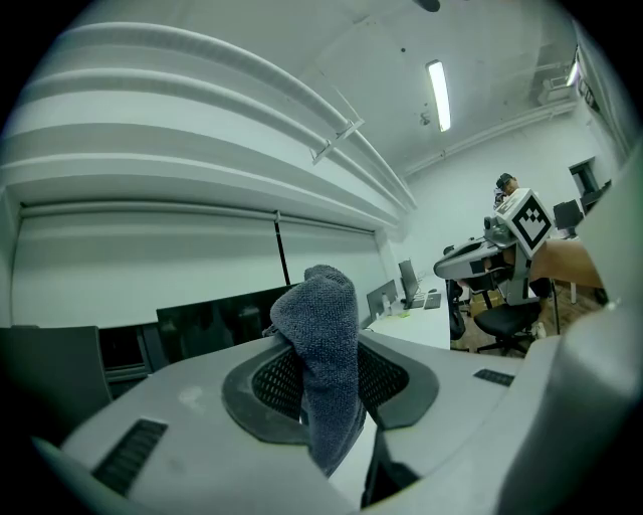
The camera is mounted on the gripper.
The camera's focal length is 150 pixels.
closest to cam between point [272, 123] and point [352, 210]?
point [272, 123]
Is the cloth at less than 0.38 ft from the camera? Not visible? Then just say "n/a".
yes
